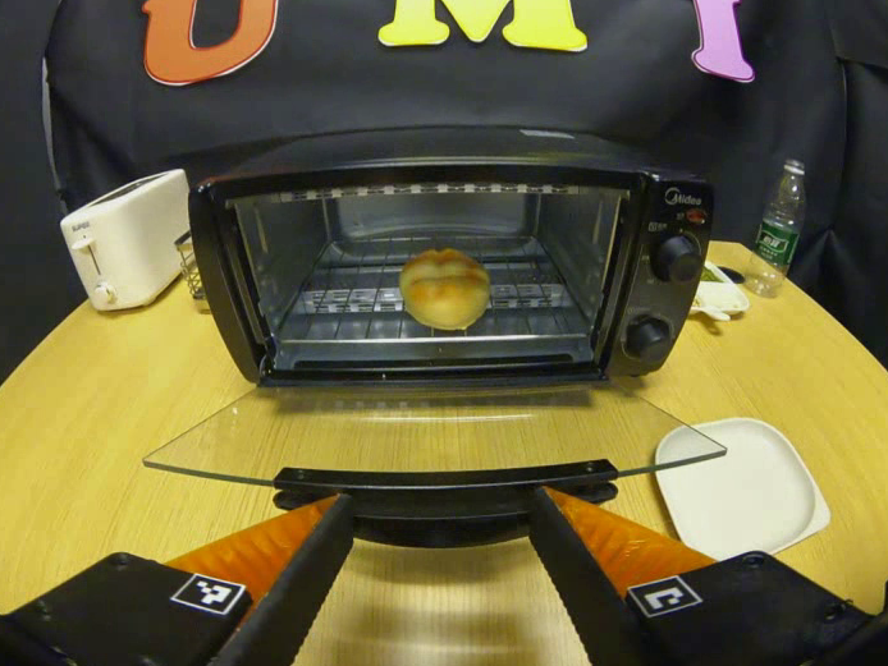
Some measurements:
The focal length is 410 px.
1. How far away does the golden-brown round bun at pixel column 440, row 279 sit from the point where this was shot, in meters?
0.287 m, roughly.
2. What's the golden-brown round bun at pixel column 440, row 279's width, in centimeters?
Close to 6.4 cm.
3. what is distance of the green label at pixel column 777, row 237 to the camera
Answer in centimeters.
39.0 cm or so.
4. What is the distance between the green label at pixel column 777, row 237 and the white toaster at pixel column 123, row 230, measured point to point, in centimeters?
They're about 82.0 cm apart.
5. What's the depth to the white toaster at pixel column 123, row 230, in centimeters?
The depth is 36.9 cm.
